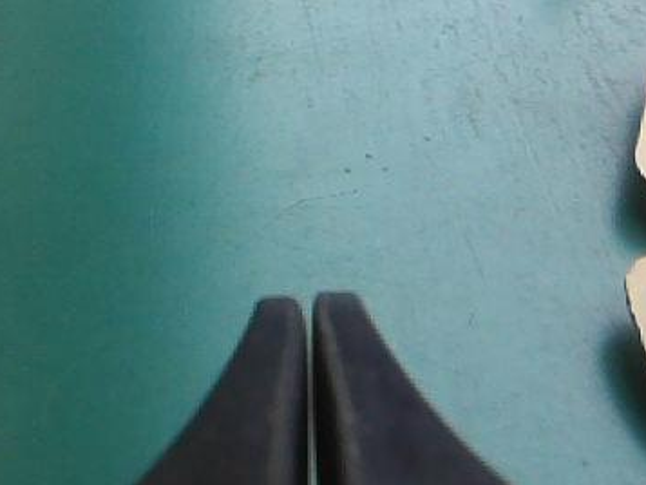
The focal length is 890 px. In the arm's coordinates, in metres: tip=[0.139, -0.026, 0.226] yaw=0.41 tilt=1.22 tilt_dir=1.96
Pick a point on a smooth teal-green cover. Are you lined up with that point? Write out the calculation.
Smooth teal-green cover: at (91, 100)
Where the gripper would land, going straight down: below the picture
Error right in the picture ≈ -0.090 m
Error up in the picture ≈ 0.266 m
Picture right, in the arm's axes = (cos(yaw), sin(yaw)) = (cos(0.41), sin(0.41)) = (0.917, 0.399)
Picture up, in the arm's axes = (-sin(yaw), cos(yaw)) = (-0.399, 0.917)
Move = error right * picture right + error up * picture up = -0.090 * (0.917, 0.399) + 0.266 * (-0.399, 0.917) = (-0.189, 0.208) m
Goal = tip + move = (0.139, -0.026) + (-0.189, 0.208) = (-0.050, 0.182) m
Distance to move = sqrt((-0.189)^2 + 0.208^2) = 0.281 m
Lined up (within 0.02 m)? 0.281 >= 0.02, so no
